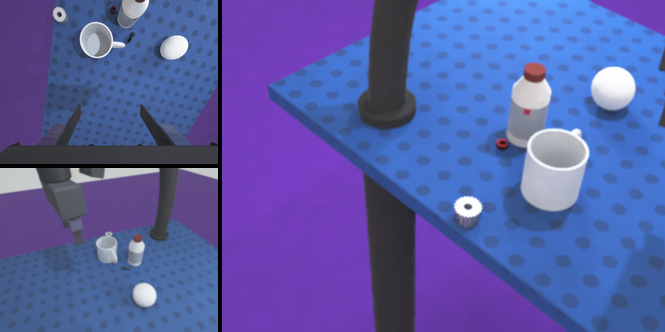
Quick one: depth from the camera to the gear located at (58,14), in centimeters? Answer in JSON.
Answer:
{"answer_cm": 25.2}
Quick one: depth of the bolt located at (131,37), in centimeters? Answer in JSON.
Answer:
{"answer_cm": 28.1}
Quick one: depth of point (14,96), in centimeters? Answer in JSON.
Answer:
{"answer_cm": 122.3}
